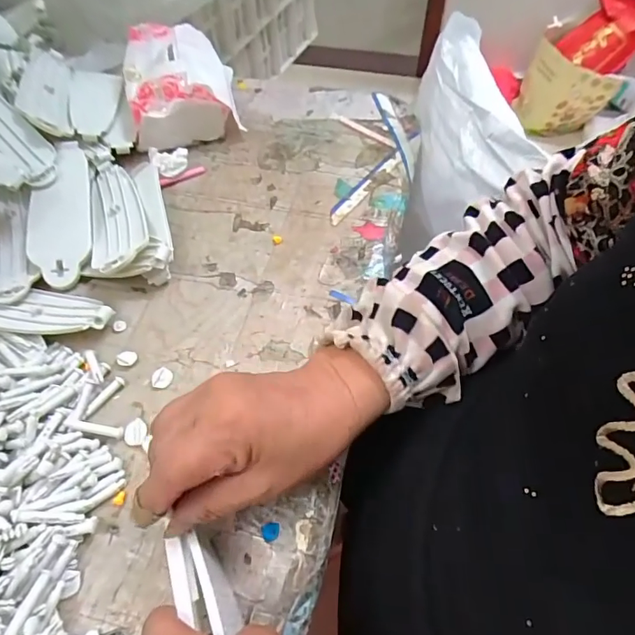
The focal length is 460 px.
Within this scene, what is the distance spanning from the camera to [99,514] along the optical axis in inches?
11.90

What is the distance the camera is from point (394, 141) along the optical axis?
0.508 m

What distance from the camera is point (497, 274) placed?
28.4cm

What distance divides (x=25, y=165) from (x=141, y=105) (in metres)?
0.128

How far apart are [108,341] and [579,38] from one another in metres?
1.972

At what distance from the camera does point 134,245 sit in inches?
15.40

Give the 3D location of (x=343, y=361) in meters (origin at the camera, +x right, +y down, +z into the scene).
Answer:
(0.015, 0.027, 0.274)

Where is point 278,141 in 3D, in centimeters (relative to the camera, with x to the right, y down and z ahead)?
(-4.4, -19.8, 51.5)

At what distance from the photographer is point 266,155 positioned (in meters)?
0.501

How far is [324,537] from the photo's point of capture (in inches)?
11.60

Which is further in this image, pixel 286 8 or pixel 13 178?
pixel 286 8

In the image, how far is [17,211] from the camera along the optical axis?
1.417 ft

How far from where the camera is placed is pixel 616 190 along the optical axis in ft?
0.753

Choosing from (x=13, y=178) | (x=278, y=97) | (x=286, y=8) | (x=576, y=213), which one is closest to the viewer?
(x=576, y=213)

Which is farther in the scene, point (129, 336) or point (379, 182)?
point (379, 182)

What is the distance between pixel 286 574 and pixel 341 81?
2168 mm

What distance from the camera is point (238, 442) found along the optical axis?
222 millimetres

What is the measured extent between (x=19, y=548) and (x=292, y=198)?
1.159 feet

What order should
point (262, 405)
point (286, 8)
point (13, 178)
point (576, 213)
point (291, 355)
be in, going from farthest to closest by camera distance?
point (286, 8) > point (13, 178) > point (291, 355) > point (576, 213) > point (262, 405)

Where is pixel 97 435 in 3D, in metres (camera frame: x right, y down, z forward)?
(-0.157, 0.085, 0.327)

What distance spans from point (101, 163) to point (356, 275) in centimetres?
29.0

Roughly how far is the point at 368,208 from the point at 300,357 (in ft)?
0.578

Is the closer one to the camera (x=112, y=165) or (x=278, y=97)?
(x=112, y=165)
